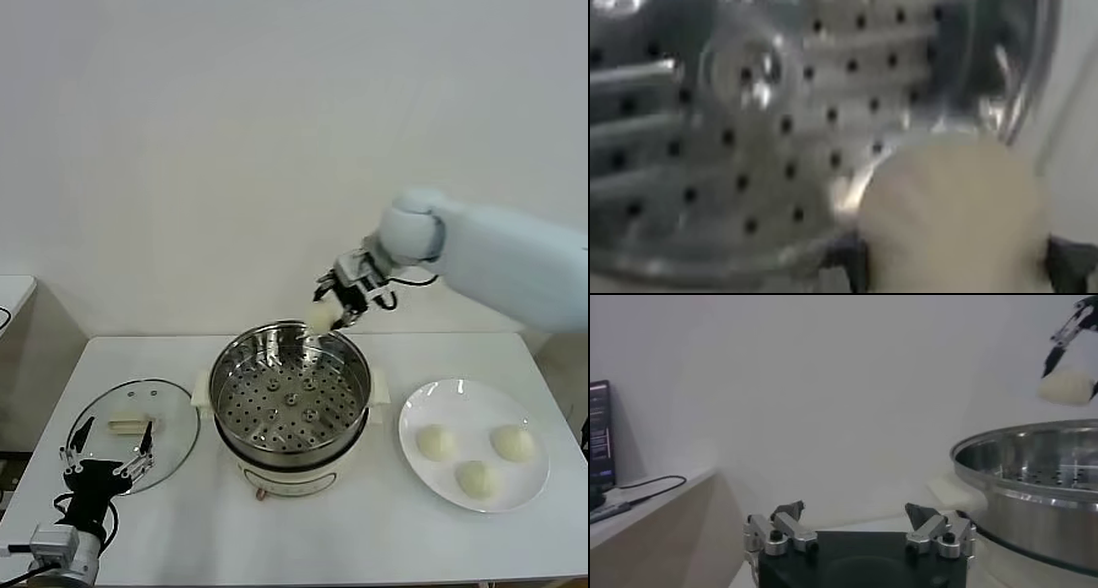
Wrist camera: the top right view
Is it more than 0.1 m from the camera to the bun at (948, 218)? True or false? True.
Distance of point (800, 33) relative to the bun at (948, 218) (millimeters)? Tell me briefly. The straight-line distance between the bun at (948, 218) and point (800, 33) is 146 mm.
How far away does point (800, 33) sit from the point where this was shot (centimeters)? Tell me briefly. The distance from the camera to point (800, 33) is 33.1 cm.
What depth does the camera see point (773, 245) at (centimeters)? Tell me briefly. Point (773, 245) has a depth from the camera of 33.0 cm.
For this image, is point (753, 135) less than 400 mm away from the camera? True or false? True.
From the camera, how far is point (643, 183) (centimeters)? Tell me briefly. Relative to the camera, point (643, 183) sits at a depth of 30.7 cm.
